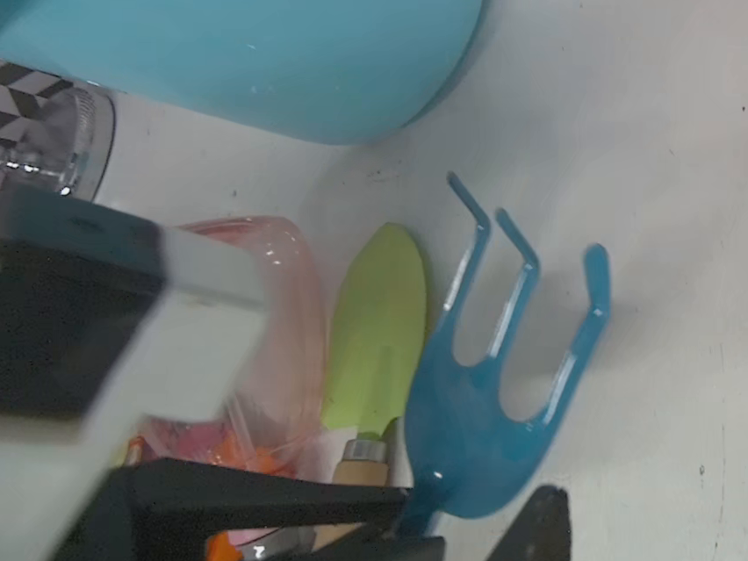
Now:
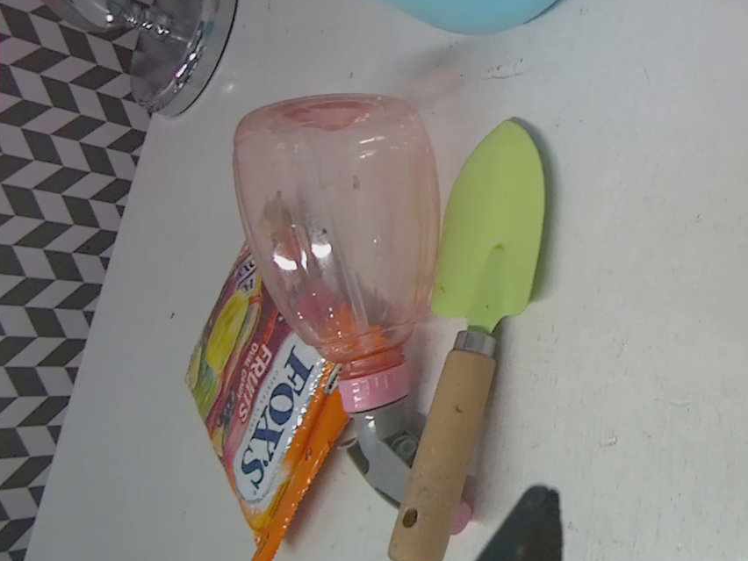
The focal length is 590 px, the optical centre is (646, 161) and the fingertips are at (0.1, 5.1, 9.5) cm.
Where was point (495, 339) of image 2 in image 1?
[386, 444]
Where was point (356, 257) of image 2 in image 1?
[237, 379]
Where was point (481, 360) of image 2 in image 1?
[372, 467]
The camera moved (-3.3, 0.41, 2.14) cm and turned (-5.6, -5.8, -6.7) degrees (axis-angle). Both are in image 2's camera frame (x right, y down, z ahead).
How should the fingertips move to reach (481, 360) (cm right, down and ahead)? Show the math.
In image 1: (372, 467)
Lens distortion: small
With the camera's turn undone = (372, 467) rotated by (5.6, 5.8, 6.7) degrees = (423, 359)
Shift in x = 423 − 481 = -58 px
Pixels from centre = 423 − 646 = -223 px
Depth = (focal length × move right − pixels from centre × move ahead) ÷ shift = (590 × (-3.3) − (-223) × 2.14) ÷ (-58) = (-1947 − (-477.22)) ÷ (-58) = -1469.78 ÷ (-58) = 25.3 cm
Right of the camera ≈ -7.1 cm
Down from the camera ≈ 8.0 cm
Offset = (right, down, depth) − fingertips = (-7.1, 8.0, 25.3) − (0.1, 5.1, 9.5) = (-7.2, 2.9, 15.8) cm
Between the fingers? no
